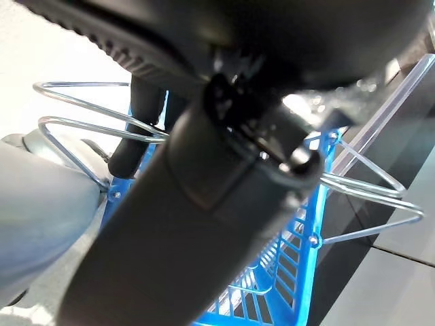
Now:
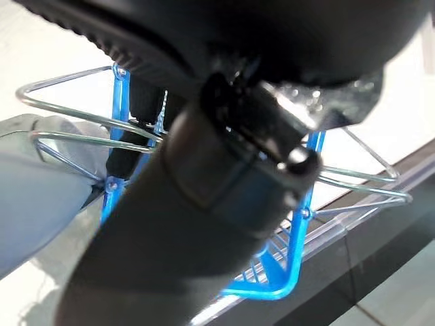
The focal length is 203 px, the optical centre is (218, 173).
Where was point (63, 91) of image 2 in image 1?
[29, 124]
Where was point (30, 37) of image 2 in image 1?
out of view
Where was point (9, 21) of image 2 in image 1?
out of view
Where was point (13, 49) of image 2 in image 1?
out of view
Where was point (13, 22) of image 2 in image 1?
out of view
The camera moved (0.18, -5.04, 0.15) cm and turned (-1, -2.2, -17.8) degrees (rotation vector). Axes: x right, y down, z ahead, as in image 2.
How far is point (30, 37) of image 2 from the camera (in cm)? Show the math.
In image 1: out of view, so can't triangulate
Depth by eye ~ 41.1 cm
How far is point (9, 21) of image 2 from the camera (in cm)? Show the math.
In image 1: out of view, so can't triangulate
Depth by eye ~ 39.4 cm
